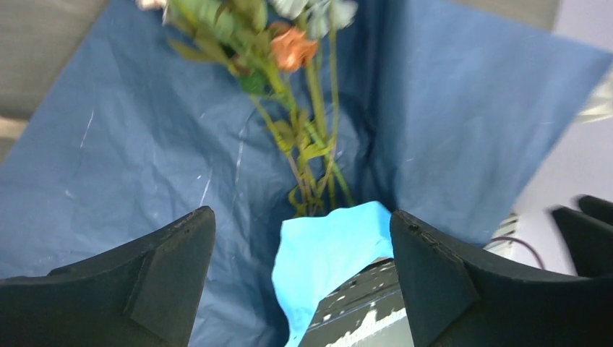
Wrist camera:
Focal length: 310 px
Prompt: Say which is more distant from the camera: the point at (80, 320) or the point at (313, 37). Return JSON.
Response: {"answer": "point at (313, 37)"}

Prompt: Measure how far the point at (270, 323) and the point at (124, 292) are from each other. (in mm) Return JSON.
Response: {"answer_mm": 313}

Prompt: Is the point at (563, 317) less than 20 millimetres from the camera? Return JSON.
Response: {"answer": false}

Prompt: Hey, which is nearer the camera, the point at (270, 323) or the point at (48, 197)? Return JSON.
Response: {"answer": "point at (48, 197)"}

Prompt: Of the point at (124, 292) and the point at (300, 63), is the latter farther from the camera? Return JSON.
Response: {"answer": true}

